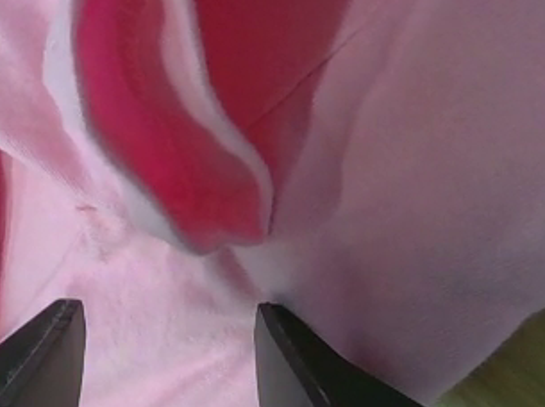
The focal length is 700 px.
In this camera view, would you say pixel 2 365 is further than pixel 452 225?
No

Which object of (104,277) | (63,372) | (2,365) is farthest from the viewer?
(104,277)

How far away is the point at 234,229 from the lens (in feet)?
0.457

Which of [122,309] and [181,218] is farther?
[122,309]

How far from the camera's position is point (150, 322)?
16.8 centimetres

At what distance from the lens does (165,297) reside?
0.536 ft

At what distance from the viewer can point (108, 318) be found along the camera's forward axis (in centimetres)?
17.8

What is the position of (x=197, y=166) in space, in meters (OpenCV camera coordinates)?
(-0.015, -0.007, 0.138)

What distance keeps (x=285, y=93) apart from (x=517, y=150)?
0.043 m

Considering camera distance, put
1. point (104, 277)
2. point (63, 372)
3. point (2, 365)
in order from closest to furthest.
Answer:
point (2, 365) < point (63, 372) < point (104, 277)

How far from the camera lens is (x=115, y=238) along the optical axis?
17.3 centimetres

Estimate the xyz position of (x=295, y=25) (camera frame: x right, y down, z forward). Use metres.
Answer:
(0.004, -0.032, 0.127)

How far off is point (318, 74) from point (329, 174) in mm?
18

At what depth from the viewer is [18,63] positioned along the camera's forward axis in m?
0.164

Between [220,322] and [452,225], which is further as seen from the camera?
[220,322]

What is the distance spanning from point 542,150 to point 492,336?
0.033 metres

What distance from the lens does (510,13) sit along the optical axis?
4.14 inches

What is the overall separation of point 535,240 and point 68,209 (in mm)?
125

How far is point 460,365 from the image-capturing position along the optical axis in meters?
0.126

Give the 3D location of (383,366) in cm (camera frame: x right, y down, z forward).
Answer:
(2.1, 3.1, 13.5)

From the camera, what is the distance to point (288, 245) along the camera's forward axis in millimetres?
141

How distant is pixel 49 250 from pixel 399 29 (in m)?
0.128
